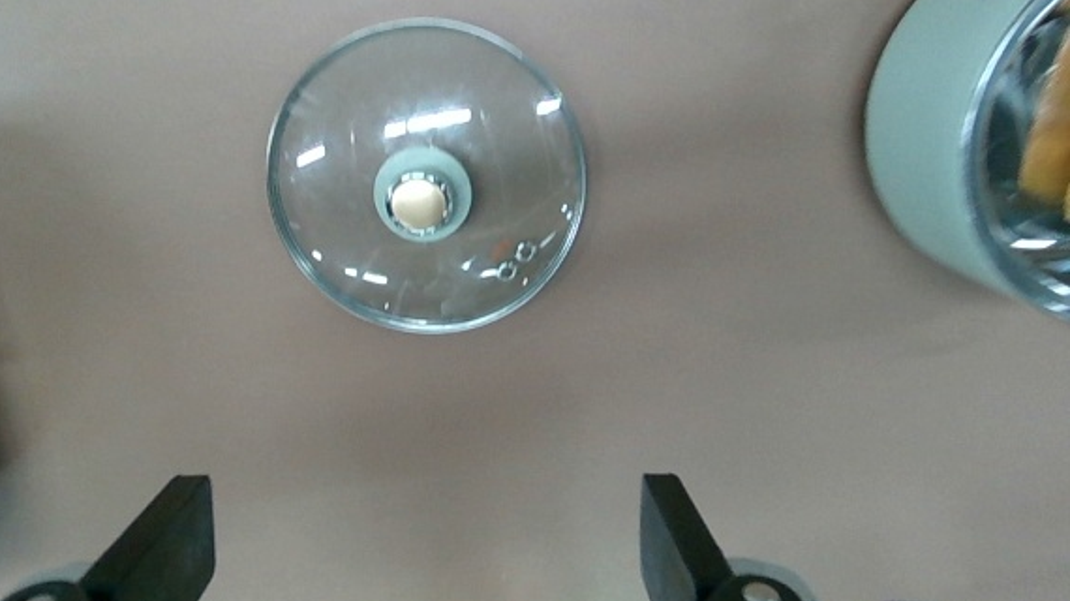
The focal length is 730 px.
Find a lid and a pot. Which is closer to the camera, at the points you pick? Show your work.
Lid: pixel (340, 173), depth ≈ 55.0 cm
Pot: pixel (939, 153), depth ≈ 42.5 cm
Comparison: 42.5 < 55.0
Answer: pot
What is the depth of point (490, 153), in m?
0.541
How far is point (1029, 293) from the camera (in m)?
0.425
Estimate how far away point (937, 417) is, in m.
0.584
